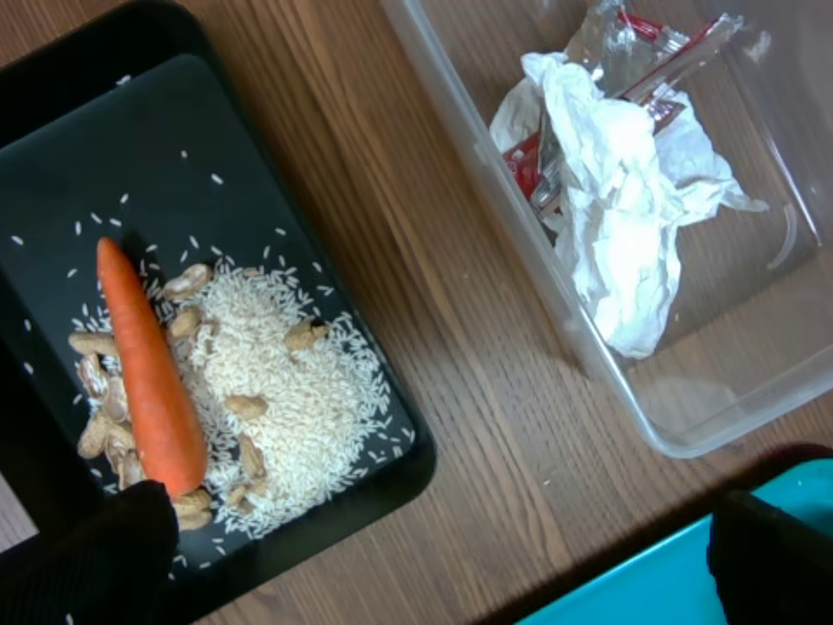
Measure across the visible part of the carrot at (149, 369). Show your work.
Real span ≈ 13.4 cm
Edge pixels: (113, 242), (185, 494)
Span in the image = √((185 − 113)² + (494 − 242)²) = 262 px
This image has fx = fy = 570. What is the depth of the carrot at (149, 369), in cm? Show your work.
Distance = focal length × real span ÷ span in the image = 570 × 13.4 ÷ 262 = 29.2 cm
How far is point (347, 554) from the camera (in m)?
0.32
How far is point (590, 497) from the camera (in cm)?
32.8
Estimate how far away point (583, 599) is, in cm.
32.7
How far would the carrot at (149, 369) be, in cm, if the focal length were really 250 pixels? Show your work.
Distance = focal length × real span ÷ span in the image = 250 × 13.4 ÷ 262 = 12.8 cm
